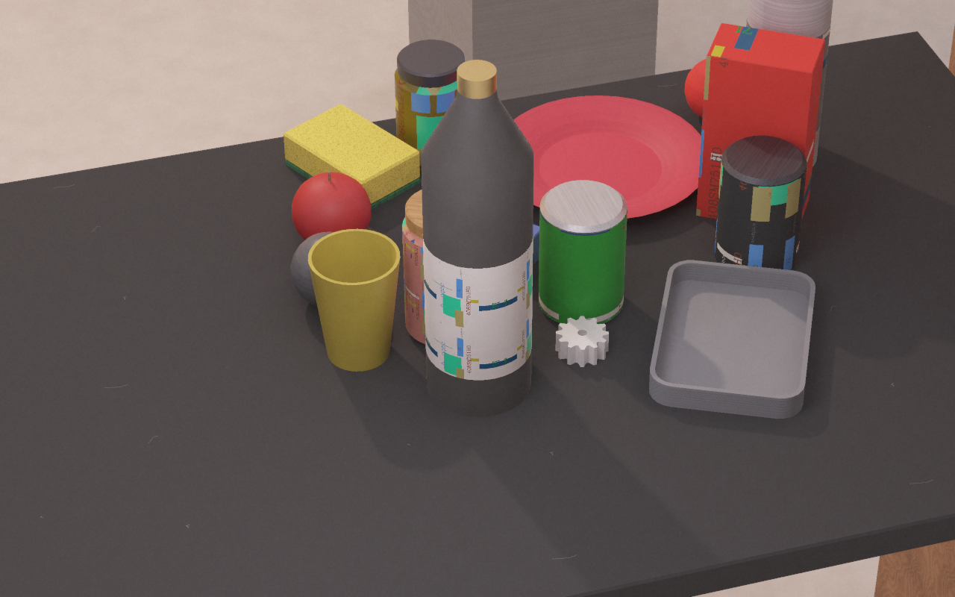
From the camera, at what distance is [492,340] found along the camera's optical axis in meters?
1.90

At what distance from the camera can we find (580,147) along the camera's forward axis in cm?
224.1

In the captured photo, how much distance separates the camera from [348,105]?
12.588 feet

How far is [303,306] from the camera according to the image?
2061 mm

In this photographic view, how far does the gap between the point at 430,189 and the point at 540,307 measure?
259mm

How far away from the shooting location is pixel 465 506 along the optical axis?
186.2 centimetres

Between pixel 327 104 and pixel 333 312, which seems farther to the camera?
pixel 327 104

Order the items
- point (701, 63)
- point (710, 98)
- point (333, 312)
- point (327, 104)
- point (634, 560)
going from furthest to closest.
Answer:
point (327, 104) > point (701, 63) > point (710, 98) > point (333, 312) > point (634, 560)

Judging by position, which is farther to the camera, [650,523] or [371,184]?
[371,184]

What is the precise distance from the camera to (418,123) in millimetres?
2186

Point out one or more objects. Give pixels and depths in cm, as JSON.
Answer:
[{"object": "cup", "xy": [356, 295], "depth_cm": 192.8}, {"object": "box", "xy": [757, 98], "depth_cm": 206.3}]

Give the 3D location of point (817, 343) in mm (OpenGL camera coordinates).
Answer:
(291, -39, -2017)

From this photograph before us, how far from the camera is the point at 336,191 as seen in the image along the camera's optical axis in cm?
208.6

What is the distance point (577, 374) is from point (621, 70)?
1.63 meters

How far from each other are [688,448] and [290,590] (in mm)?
351

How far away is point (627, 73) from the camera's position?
3.57 m

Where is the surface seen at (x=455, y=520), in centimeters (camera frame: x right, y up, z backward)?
(-1.7, -17.4, -185.0)

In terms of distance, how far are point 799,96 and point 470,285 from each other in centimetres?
38.0
